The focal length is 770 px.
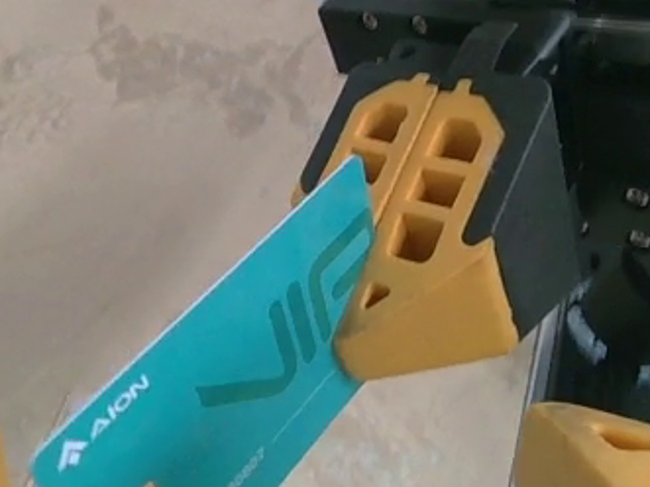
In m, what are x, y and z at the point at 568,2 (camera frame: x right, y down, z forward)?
(0.057, -0.057, 0.182)

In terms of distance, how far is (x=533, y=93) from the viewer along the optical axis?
0.540 feet

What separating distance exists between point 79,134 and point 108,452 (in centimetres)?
41.7

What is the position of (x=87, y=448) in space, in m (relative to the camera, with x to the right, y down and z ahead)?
(-0.036, 0.030, 0.115)

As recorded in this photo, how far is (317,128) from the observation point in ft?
1.892

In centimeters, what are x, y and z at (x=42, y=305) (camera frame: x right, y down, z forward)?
(-15.6, 3.4, 41.3)

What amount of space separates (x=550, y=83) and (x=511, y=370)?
13.27 inches

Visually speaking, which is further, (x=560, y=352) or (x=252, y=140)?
(x=252, y=140)

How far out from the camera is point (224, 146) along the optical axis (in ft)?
1.753

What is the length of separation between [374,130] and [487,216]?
0.135ft

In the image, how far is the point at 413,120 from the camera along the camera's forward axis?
17.5 centimetres

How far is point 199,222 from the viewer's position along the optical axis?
1.587 feet

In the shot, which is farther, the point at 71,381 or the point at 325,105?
the point at 325,105

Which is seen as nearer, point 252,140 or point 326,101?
point 252,140

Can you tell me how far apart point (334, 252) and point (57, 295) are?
0.306m

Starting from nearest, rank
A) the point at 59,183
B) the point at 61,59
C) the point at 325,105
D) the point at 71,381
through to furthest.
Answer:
the point at 71,381
the point at 59,183
the point at 61,59
the point at 325,105

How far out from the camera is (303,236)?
145 mm

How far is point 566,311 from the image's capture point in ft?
1.679

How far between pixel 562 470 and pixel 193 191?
1.422 feet

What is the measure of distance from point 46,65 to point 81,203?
0.134 meters

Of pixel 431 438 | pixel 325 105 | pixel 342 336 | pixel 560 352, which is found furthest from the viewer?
pixel 325 105

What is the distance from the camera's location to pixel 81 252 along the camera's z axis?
442 millimetres

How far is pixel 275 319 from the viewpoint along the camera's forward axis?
0.143 m
